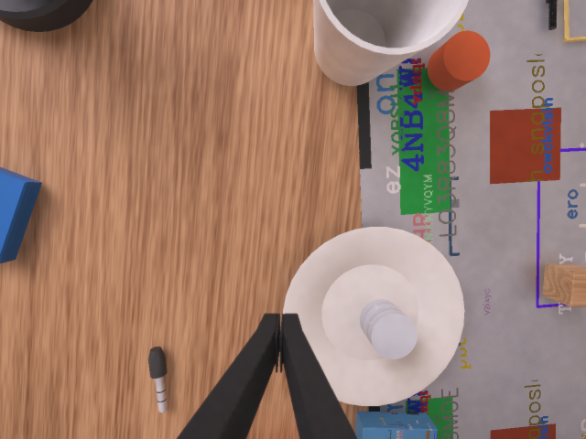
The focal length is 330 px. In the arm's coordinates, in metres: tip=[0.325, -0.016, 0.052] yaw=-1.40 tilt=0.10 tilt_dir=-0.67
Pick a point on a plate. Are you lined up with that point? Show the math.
Plate: at (363, 281)
Where the gripper would land: (277, 278)
Gap right in the picture: about 0.067 m
Gap up in the picture: about -0.002 m
Picture right, in the arm's axes = (cos(yaw), sin(yaw)) = (cos(-1.40), sin(-1.40)) = (0.170, -0.985)
Picture up, in the arm's axes = (-sin(yaw), cos(yaw)) = (0.985, 0.170)
Move = gap right * picture right + gap up * picture up = 0.067 * (0.170, -0.985) + (-0.002) * (0.985, 0.170) = (0.009, -0.066) m
Target = tip + move = (0.325, -0.016) + (0.009, -0.066) = (0.334, -0.082) m
Distance to move = sqrt(0.009^2 + (-0.066)^2) = 0.067 m
Lined up (within 0.02 m)? 0.067 >= 0.02, so no
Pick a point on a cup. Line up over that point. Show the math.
Cup: at (376, 29)
Where the gripper would land: (277, 278)
Gap right in the picture: about 0.073 m
Gap up in the picture: about 0.186 m
Picture right, in the arm's axes = (cos(yaw), sin(yaw)) = (cos(-1.40), sin(-1.40)) = (0.170, -0.985)
Picture up, in the arm's axes = (-sin(yaw), cos(yaw)) = (0.985, 0.170)
Move = gap right * picture right + gap up * picture up = 0.073 * (0.170, -0.985) + 0.186 * (0.985, 0.170) = (0.196, -0.040) m
Target = tip + move = (0.325, -0.016) + (0.196, -0.040) = (0.521, -0.056) m
Distance to move = sqrt(0.196^2 + (-0.040)^2) = 0.200 m
Lined up already (within 0.02 m)? 0.200 >= 0.02, so no
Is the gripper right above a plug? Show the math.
Plug: at (158, 373)
Where the gripper would land: (277, 278)
Gap right in the picture: about -0.090 m
Gap up in the picture: about -0.068 m
Picture right, in the arm's axes = (cos(yaw), sin(yaw)) = (cos(-1.40), sin(-1.40)) = (0.170, -0.985)
Picture up, in the arm's axes = (-sin(yaw), cos(yaw)) = (0.985, 0.170)
Move = gap right * picture right + gap up * picture up = -0.090 * (0.170, -0.985) + (-0.068) * (0.985, 0.170) = (-0.082, 0.077) m
Target = tip + move = (0.325, -0.016) + (-0.082, 0.077) = (0.243, 0.061) m
Distance to move = sqrt((-0.082)^2 + 0.077^2) = 0.112 m
Lined up (within 0.02 m)? 0.112 >= 0.02, so no
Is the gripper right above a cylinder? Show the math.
Cylinder: at (388, 329)
Where the gripper would land: (277, 278)
Gap right in the picture: about 0.076 m
Gap up in the picture: about -0.028 m
Picture right, in the arm's axes = (cos(yaw), sin(yaw)) = (cos(-1.40), sin(-1.40)) = (0.170, -0.985)
Picture up, in the arm's axes = (-sin(yaw), cos(yaw)) = (0.985, 0.170)
Move = gap right * picture right + gap up * picture up = 0.076 * (0.170, -0.985) + (-0.028) * (0.985, 0.170) = (-0.015, -0.080) m
Target = tip + move = (0.325, -0.016) + (-0.015, -0.080) = (0.310, -0.096) m
Distance to move = sqrt((-0.015)^2 + (-0.080)^2) = 0.081 m
Lined up (within 0.02 m)? 0.081 >= 0.02, so no
